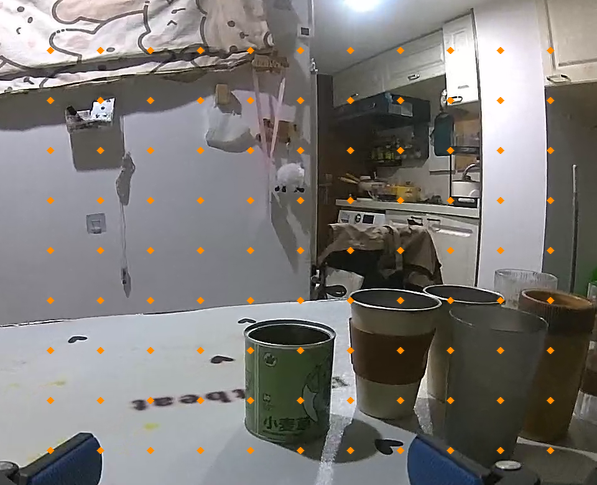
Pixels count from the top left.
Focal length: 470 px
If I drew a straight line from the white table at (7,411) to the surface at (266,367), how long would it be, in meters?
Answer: 0.25 meters.
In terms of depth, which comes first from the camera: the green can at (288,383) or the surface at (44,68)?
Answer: The green can at (288,383).
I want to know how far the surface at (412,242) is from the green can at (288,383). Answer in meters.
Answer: 1.27 meters.
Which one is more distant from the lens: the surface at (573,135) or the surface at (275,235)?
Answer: The surface at (573,135).
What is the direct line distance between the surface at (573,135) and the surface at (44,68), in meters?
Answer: 2.01 meters.
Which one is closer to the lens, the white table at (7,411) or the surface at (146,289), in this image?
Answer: The white table at (7,411).
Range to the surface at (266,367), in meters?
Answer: 0.33 meters.
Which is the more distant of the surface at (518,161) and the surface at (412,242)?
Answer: The surface at (518,161).
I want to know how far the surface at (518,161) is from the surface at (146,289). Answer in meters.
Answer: 1.62 meters.
